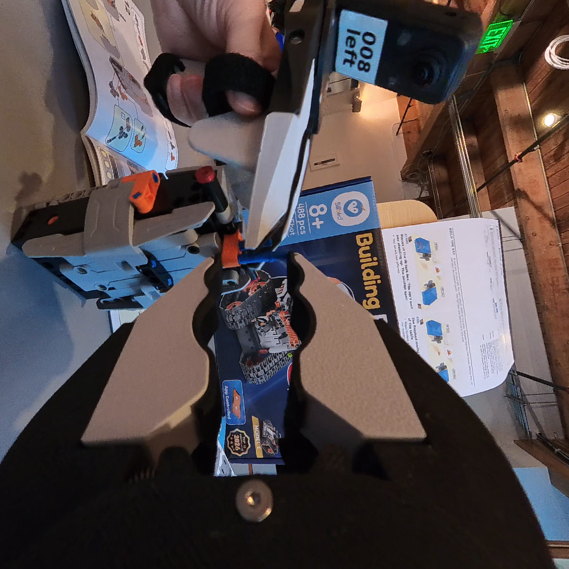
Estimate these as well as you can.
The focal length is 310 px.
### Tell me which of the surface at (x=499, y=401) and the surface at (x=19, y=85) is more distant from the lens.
The surface at (x=499, y=401)

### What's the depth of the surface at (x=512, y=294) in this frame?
171.1 inches

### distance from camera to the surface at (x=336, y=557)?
1.8 inches

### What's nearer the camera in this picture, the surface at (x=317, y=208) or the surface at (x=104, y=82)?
The surface at (x=104, y=82)

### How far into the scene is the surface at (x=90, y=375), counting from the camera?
2.9 inches

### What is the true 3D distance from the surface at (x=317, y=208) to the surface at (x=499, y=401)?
198.1 inches

